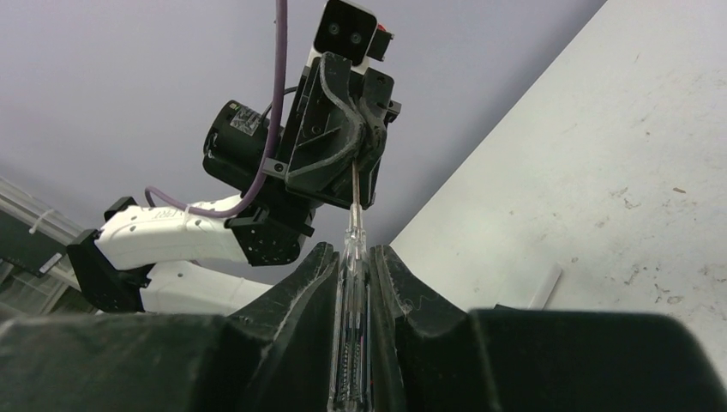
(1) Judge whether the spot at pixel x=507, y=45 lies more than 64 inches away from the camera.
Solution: No
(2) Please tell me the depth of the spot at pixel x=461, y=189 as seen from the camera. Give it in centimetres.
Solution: 66.5 centimetres
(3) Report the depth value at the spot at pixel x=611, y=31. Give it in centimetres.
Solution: 59.3 centimetres
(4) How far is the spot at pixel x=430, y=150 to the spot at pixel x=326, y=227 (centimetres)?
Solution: 26.3 centimetres
